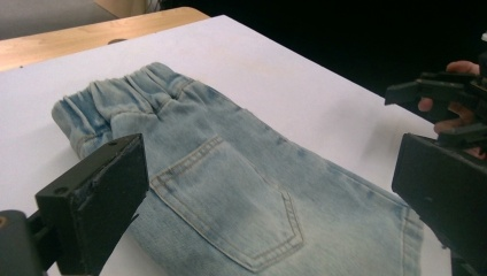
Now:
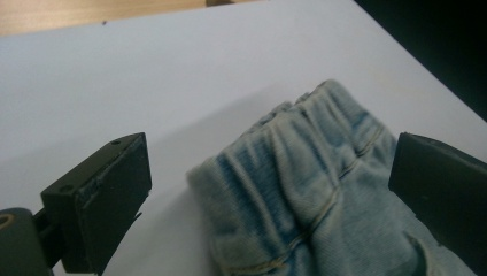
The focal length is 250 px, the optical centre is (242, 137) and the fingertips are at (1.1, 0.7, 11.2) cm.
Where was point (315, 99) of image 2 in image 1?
[136, 72]
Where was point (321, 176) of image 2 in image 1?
[130, 103]
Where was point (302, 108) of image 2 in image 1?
[126, 77]
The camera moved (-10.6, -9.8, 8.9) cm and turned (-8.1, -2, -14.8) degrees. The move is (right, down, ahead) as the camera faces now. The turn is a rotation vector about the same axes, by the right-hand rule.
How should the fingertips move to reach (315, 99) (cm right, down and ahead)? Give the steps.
Match in image 1: (136, 72)
Lens distortion: small
With the camera's turn undone = (136, 72) rotated by (8.1, 2, 14.8) degrees = (166, 9)
Parallax in x = 166 - 315 = -149 px
Pixels from centre = 166 - 242 = -76 px
Depth = (focal length * move right - pixels from centre * move ahead) / parallax = (250 * (-10.6) - (-76) * 8.9) / (-149) = (-2650 - (-676.4)) / (-149) = -1973.6 / (-149) = 13.2 cm
Right of the camera = (x - centre x) * depth / focal length = (315 - 242) * 13.2 / 250 = 3.9 cm
Down from the camera = (y - centre y) * depth / focal length = (99 - 137) * 13.2 / 250 = -2.0 cm
From the fingertips = (right, down, depth) - fingertips = (3.9, -2.0, 13.2) - (1.1, 0.7, 11.2) = (2.8, -2.7, 2.0) cm
Between the fingers? no
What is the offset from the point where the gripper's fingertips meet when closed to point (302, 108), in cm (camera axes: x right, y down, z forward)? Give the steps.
Match in image 1: (126, 77)
Lens distortion: small
With the camera's turn undone = (126, 77) rotated by (8.1, 2, 14.8) degrees = (155, 11)
Parallax in x = 155 - 302 = -147 px
Pixels from centre = 155 - 242 = -87 px
Depth = (focal length * move right - pixels from centre * move ahead) / parallax = (250 * (-10.6) - (-87) * 8.9) / (-147) = (-2650 - (-774.3)) / (-147) = -1875.7 / (-147) = 12.8 cm
Right of the camera = (x - centre x) * depth / focal length = (302 - 242) * 12.8 / 250 = 3.1 cm
Down from the camera = (y - centre y) * depth / focal length = (108 - 137) * 12.8 / 250 = -1.5 cm
From the fingertips = (right, down, depth) - fingertips = (3.1, -1.5, 12.8) - (1.1, 0.7, 11.2) = (2.0, -2.2, 1.6) cm
Between the fingers? no
